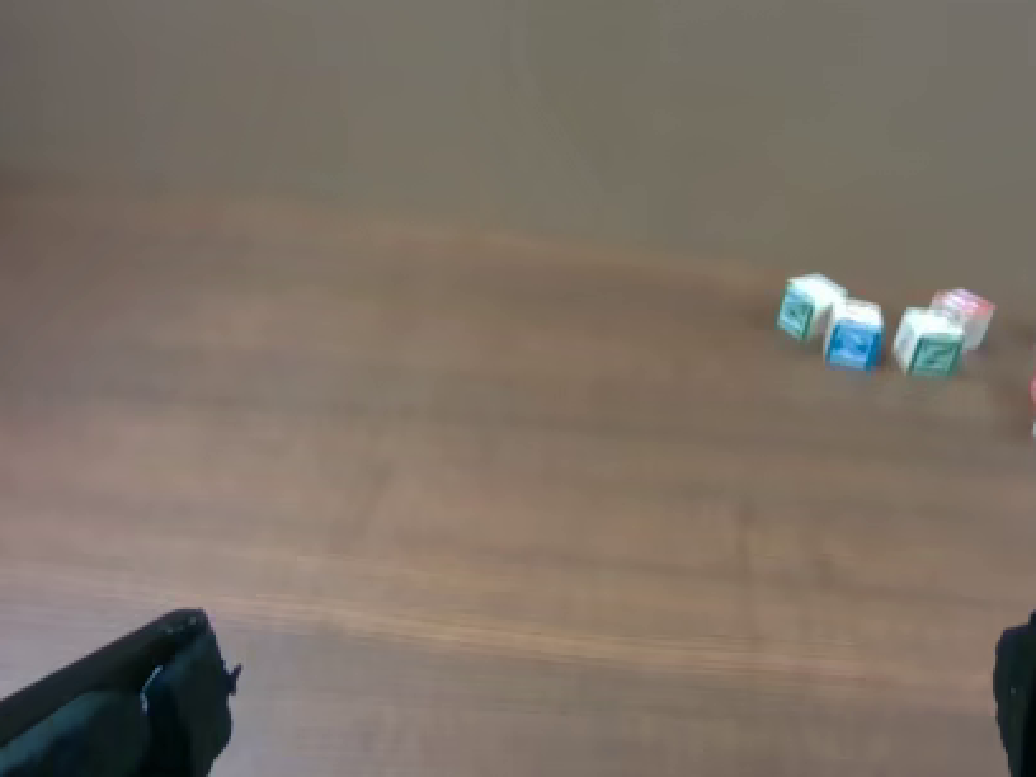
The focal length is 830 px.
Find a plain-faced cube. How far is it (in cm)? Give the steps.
Location: (930, 344)
Endpoints: (895, 341), (963, 341)
Span in pixels = 963 - 895 = 68 px
True span ≈ 4.1 cm
Depth = focal length * true span / span in pixels = 830 * 4.1 / 68 = 50.0 cm
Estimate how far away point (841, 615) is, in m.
0.34
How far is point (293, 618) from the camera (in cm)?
30.0
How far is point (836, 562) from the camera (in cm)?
36.6
